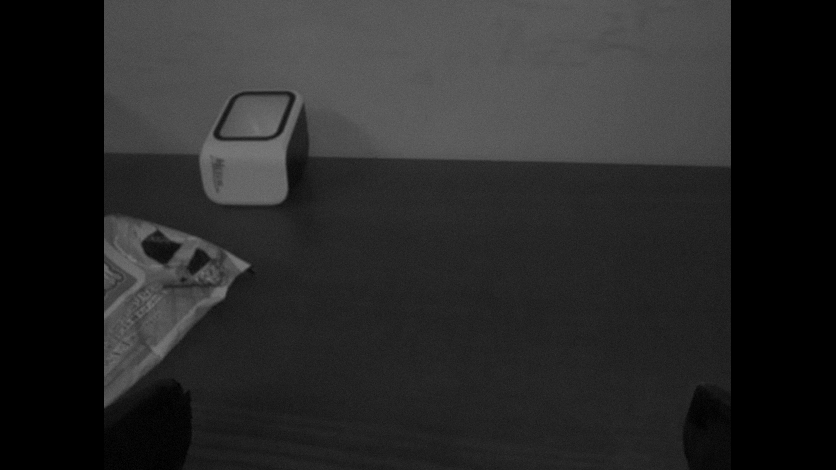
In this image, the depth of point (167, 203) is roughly 55 cm.
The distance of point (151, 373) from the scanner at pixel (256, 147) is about 25 cm.
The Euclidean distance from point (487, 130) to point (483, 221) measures 16 cm.
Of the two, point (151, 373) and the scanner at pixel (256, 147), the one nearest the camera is point (151, 373).
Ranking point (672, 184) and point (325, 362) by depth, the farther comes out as point (672, 184).
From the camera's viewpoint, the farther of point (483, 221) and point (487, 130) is point (487, 130).
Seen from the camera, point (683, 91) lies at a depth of 55 cm.
